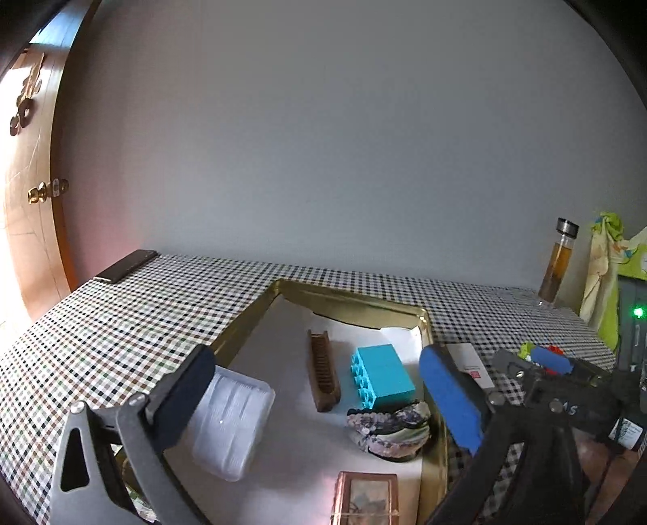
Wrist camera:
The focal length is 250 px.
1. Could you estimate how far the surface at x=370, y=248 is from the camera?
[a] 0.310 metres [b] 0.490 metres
b
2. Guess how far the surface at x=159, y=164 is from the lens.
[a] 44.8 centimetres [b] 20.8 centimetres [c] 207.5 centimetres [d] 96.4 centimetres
a
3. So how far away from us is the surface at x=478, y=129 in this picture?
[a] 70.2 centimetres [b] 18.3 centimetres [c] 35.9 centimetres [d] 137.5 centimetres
c
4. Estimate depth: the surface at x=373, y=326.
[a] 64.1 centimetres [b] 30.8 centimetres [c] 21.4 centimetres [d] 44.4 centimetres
b
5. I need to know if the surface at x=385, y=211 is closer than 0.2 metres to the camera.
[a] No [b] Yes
a
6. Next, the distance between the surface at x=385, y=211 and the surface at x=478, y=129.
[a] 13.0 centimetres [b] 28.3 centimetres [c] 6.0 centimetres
b
